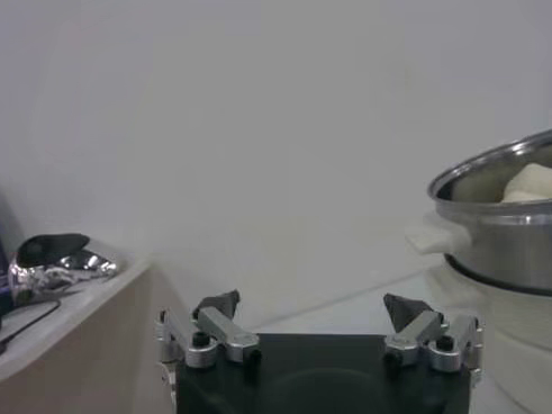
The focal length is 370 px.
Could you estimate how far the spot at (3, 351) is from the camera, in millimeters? 443 millimeters
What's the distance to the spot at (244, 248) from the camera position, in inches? 27.9 inches
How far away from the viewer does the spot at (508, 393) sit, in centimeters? 34.2 centimeters
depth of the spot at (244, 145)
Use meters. 0.669 meters
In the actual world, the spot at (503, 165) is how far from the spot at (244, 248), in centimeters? 45.3 centimeters
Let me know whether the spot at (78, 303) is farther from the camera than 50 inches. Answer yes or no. No
